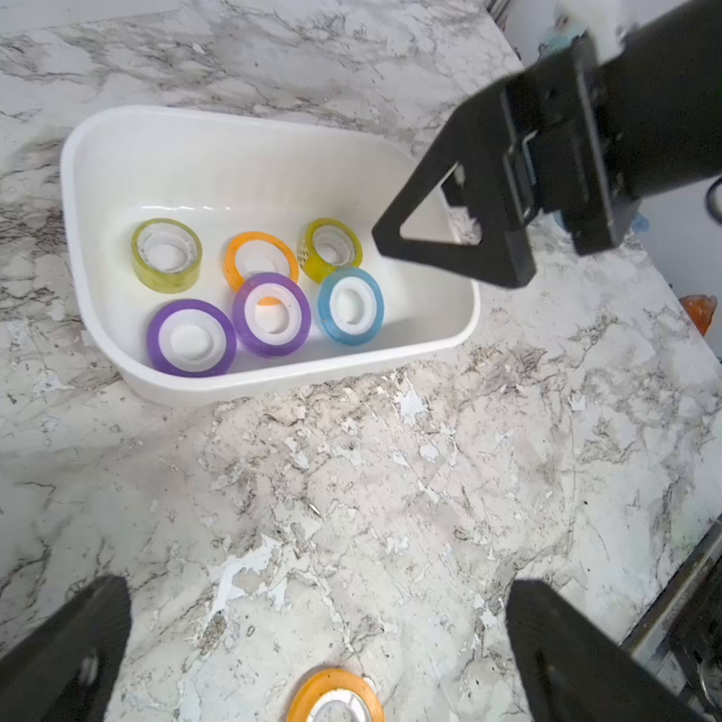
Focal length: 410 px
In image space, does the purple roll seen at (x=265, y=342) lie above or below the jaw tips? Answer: above
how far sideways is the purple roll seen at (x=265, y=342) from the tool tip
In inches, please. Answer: left: 1.3 inches
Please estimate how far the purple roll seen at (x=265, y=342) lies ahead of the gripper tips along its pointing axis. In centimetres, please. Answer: 18.3 centimetres
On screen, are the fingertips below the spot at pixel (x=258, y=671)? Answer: no
